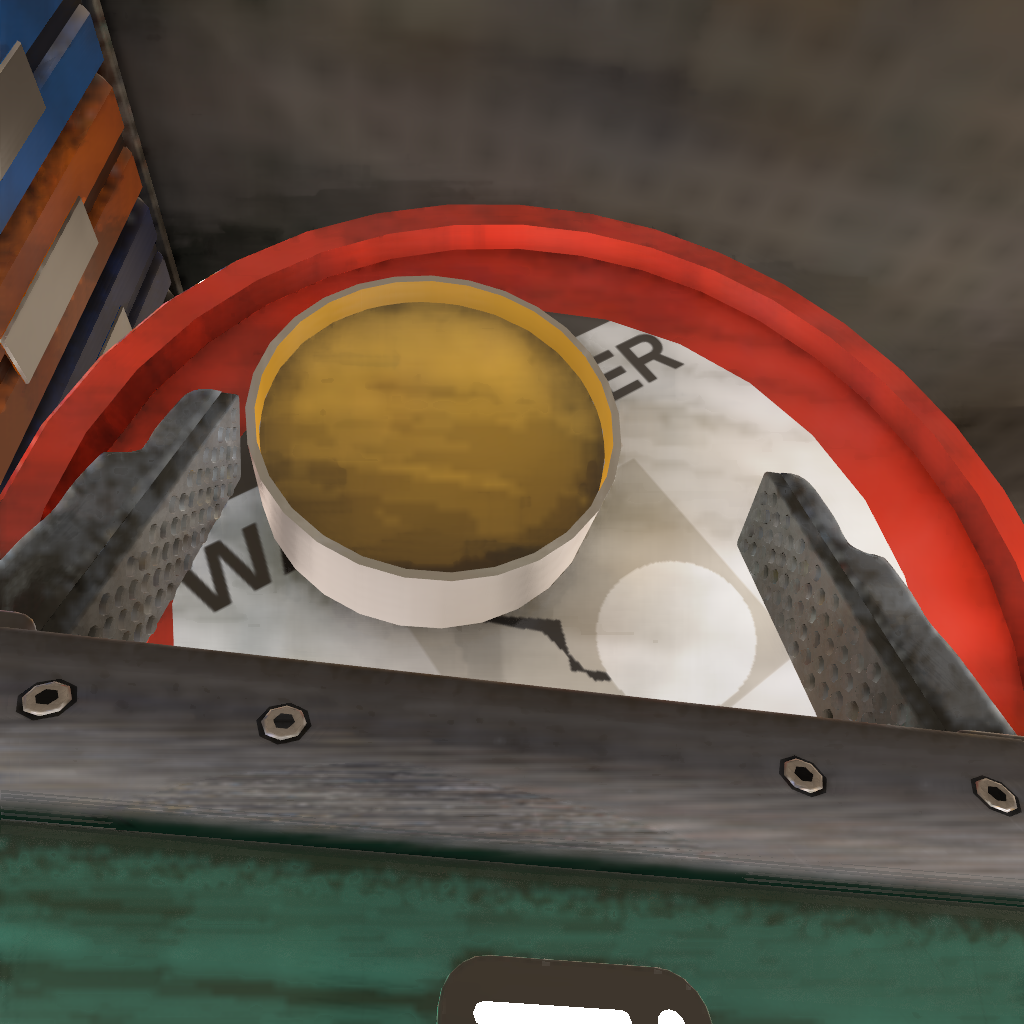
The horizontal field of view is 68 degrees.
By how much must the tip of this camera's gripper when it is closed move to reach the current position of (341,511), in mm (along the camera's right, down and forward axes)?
(-37, 8, 10)

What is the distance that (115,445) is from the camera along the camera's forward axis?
205 millimetres

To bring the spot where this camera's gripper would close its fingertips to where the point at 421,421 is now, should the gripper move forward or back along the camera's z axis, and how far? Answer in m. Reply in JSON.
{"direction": "forward", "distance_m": 0.026}

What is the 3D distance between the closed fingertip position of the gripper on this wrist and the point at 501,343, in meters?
0.06

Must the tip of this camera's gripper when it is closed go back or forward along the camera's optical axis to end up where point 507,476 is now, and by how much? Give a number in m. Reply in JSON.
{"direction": "forward", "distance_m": 0.022}

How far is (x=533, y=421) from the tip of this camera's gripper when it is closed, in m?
0.04

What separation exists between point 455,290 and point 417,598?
0.09 m

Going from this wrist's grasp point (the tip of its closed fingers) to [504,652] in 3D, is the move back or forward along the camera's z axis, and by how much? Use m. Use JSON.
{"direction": "forward", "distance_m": 0.029}

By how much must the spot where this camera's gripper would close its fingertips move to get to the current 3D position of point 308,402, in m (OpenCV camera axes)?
(-0.049, -0.019, 0.023)

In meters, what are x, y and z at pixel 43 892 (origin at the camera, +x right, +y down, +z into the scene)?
(-0.033, 0.027, 0.053)

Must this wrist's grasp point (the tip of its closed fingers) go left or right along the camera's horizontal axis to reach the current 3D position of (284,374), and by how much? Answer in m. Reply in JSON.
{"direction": "left", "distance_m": 0.055}

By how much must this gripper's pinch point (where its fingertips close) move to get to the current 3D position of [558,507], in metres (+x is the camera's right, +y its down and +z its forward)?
(0.013, 0.007, 0.020)

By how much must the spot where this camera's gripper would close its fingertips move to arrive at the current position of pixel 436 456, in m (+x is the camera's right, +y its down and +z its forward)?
(-0.017, -0.005, 0.021)

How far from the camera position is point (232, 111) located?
355 mm

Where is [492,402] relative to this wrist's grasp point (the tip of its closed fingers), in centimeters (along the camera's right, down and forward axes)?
(-0.3, -2.0, 3.2)

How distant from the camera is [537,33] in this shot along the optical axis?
31.7 centimetres

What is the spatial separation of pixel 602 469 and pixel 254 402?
0.280 feet

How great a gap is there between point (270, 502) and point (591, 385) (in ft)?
0.28

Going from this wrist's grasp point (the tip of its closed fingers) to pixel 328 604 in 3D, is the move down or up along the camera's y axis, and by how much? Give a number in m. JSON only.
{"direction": "down", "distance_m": 0.032}

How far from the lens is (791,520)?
150 mm
